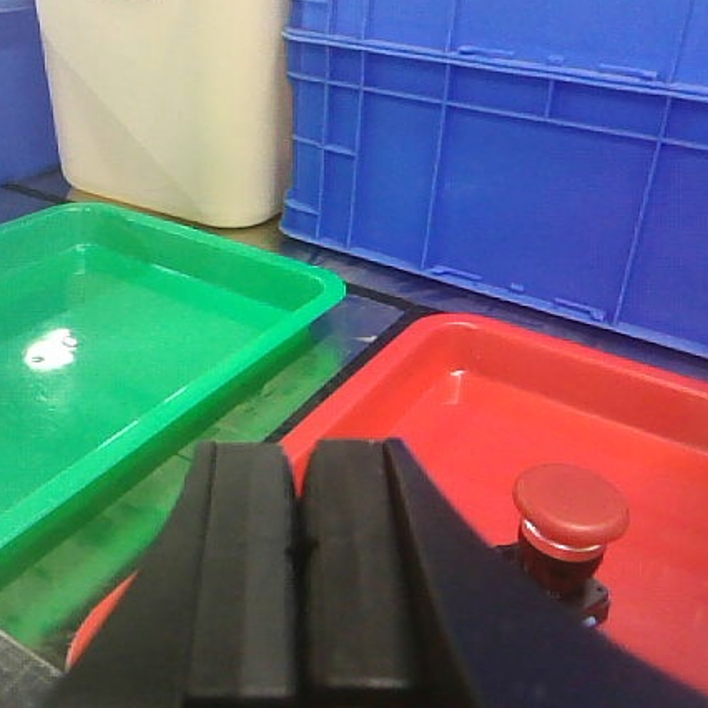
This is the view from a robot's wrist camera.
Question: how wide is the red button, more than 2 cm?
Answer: Yes

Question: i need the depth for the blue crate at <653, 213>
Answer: The distance from the camera to the blue crate at <653, 213> comes out to 50.5 cm.

